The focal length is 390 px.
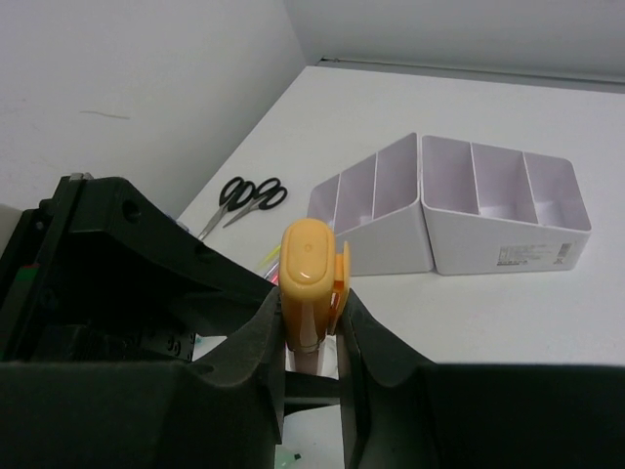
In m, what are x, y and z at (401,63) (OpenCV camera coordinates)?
(0.163, -0.338, 0.740)

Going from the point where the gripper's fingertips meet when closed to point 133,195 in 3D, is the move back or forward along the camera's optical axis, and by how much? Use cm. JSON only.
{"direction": "back", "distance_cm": 2.8}

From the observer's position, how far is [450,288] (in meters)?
0.428

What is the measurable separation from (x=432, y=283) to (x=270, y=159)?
0.356m

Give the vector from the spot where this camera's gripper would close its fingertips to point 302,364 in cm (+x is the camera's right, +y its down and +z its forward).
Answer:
(-0.4, 2.7, 0.2)

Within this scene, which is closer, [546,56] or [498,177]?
[498,177]

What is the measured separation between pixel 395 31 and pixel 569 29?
0.280m

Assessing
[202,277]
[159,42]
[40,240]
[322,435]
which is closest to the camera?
[40,240]

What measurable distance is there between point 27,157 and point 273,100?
19.16 inches

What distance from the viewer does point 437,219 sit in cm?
34.8

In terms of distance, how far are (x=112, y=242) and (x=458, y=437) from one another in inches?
4.15

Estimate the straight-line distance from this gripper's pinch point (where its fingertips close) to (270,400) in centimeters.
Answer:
5.6

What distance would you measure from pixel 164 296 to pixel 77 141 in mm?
567

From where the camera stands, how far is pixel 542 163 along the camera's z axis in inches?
15.48

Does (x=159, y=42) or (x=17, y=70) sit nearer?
(x=17, y=70)

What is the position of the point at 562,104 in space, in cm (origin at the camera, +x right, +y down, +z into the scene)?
(33.2, -18.1, 51.6)

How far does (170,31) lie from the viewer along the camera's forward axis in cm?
63.8

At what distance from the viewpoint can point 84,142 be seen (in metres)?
0.591

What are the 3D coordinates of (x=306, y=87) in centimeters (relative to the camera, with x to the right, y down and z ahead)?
(-2.2, -29.2, 74.6)

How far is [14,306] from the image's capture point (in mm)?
94

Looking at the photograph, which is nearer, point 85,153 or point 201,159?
point 85,153

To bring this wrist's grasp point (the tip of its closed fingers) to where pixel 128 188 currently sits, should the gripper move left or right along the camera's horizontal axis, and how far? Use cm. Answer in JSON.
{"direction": "left", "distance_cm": 5.7}

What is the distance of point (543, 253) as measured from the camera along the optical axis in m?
0.374

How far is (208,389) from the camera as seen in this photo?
43 millimetres

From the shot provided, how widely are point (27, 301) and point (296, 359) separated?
0.288 ft

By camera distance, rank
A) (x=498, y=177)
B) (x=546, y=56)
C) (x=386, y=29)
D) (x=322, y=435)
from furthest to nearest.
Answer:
(x=386, y=29)
(x=546, y=56)
(x=498, y=177)
(x=322, y=435)

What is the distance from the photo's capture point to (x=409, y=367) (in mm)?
74
